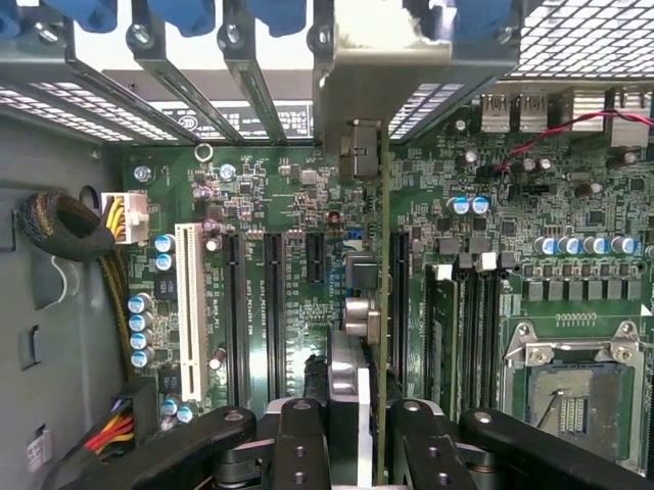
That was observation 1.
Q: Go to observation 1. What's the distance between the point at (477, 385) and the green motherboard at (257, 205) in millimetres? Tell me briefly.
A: Roughly 147 mm.
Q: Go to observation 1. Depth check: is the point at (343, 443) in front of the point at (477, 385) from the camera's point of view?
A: yes
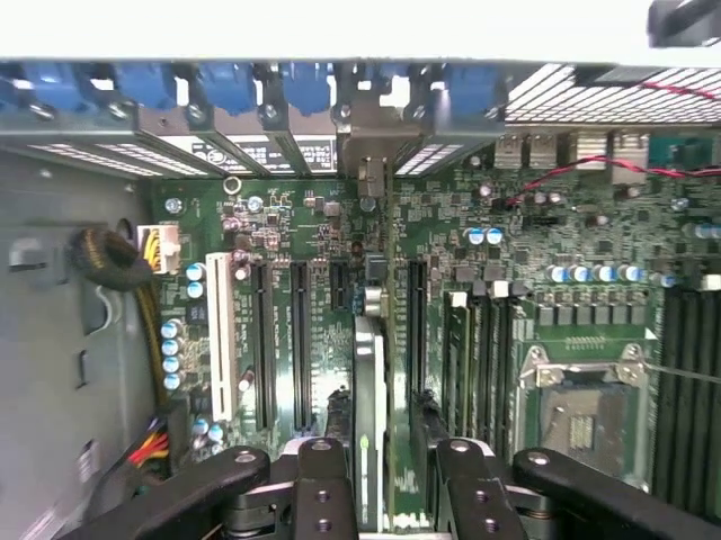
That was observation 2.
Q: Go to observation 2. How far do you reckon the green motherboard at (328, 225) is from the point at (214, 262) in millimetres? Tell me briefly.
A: Close to 60 mm.
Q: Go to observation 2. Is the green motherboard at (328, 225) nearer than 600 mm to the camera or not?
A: yes
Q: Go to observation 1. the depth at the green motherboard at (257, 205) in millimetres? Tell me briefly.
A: Looks like 200 mm.
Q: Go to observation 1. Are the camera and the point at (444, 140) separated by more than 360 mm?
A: no
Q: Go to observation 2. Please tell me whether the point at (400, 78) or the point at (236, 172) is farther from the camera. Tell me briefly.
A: I'd go with the point at (236, 172).
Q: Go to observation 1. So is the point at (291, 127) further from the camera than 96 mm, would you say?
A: yes
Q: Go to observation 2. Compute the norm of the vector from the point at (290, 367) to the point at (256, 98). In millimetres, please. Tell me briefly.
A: ~155 mm
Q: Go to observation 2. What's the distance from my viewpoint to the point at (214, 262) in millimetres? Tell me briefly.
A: About 219 mm from the camera.
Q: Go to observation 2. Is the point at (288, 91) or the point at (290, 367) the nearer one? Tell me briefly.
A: The nearer one is the point at (288, 91).
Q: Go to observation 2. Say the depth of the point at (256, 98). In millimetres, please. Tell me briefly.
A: Estimated at 117 mm.
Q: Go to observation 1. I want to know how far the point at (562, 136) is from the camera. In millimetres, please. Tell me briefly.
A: Roughly 186 mm from the viewpoint.
